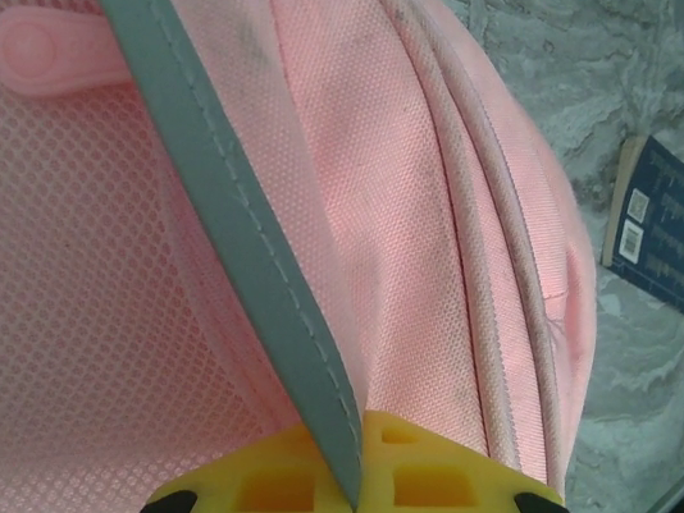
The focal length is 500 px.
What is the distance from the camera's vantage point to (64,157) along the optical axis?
0.106 metres

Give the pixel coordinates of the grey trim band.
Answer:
(232, 227)

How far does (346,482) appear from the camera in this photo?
6.4 cm

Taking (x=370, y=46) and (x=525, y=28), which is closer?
(x=370, y=46)

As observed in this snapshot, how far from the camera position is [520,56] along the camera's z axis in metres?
0.408

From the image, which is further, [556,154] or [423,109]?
[556,154]

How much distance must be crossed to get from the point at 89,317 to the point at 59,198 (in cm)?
2.6

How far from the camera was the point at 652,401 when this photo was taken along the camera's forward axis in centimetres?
47.7

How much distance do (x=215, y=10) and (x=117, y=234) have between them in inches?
2.00

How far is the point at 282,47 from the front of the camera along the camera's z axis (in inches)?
4.46

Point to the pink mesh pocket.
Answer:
[45, 279]

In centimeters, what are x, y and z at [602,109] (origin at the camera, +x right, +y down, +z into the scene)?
(24.2, -13.7, 46.0)

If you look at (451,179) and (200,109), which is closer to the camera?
(200,109)

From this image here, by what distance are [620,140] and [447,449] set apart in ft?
1.603

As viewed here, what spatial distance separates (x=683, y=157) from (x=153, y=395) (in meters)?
0.595

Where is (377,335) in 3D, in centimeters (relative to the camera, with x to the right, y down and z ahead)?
(0.9, 2.0, 12.4)

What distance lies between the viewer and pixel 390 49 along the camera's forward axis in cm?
12.5

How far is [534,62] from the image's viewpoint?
0.416 meters

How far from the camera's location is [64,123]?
0.346 ft
